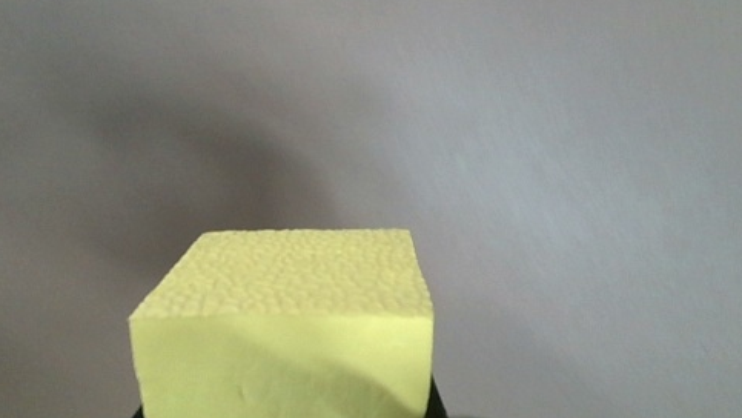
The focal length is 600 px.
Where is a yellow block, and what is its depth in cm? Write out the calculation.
Position in the image: (281, 341)
Endpoints: (139, 380), (429, 380)
Size in the image = 429 - 139 = 290 px
Actual size: about 5.6 cm
Depth = focal length * actual size / size in the image = 600 * 5.6 / 290 = 11.6 cm
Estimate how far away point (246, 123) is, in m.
0.27
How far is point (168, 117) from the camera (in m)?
0.27
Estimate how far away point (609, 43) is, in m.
0.26
